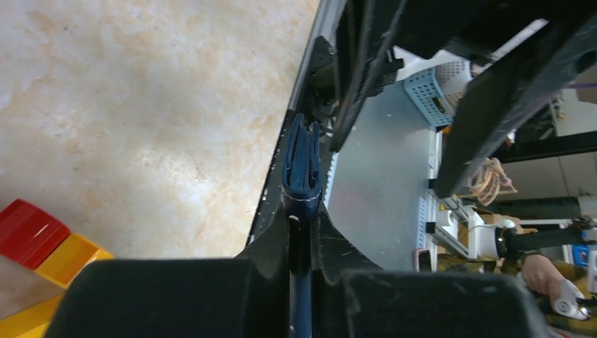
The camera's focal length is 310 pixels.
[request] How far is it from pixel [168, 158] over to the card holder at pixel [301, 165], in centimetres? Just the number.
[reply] 24.5
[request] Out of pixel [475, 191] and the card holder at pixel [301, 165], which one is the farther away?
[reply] pixel [475, 191]
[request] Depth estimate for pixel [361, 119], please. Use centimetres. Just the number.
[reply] 62.2
